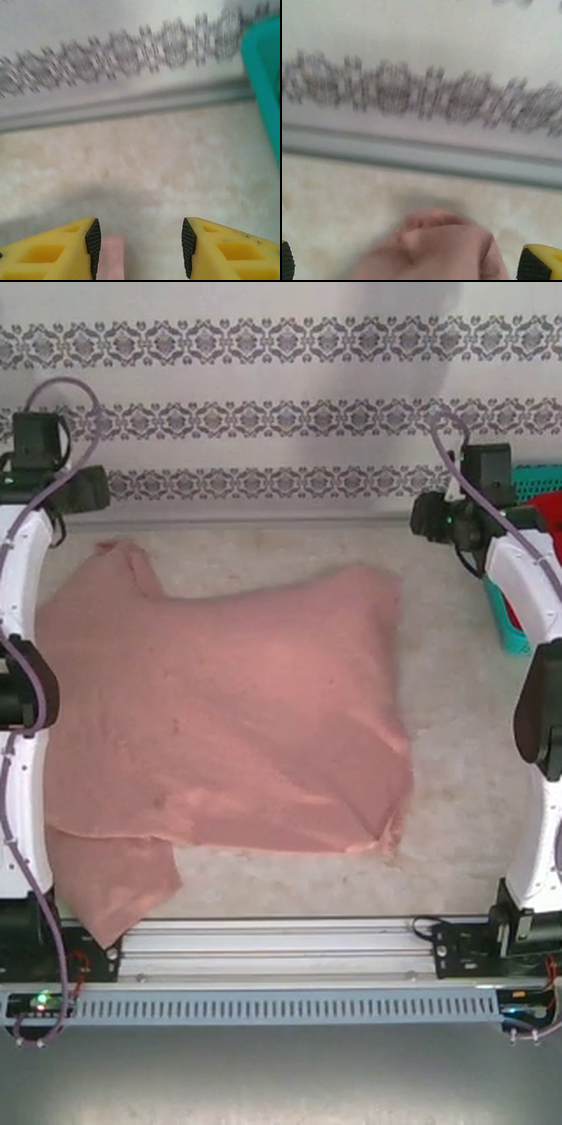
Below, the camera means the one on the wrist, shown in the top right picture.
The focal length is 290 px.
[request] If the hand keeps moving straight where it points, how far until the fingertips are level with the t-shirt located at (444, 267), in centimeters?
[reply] approximately 10.2 centimeters
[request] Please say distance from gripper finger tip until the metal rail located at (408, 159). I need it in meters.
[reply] approximately 0.202 meters
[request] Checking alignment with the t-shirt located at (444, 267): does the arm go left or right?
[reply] right
